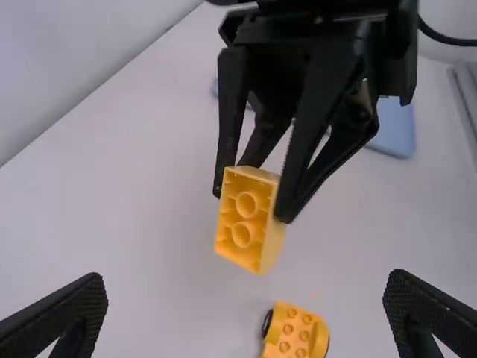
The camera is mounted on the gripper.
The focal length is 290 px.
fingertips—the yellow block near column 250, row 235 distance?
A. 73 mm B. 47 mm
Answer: B.
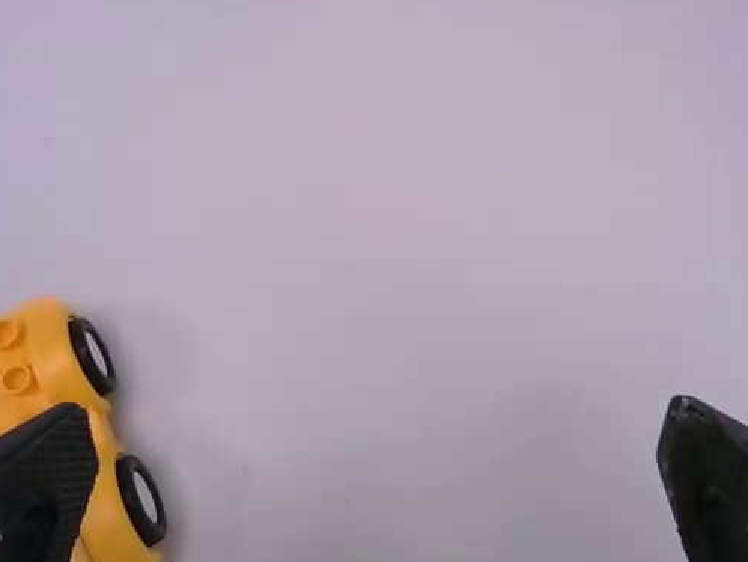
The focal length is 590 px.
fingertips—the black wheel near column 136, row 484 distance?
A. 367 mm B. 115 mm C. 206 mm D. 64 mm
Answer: B.
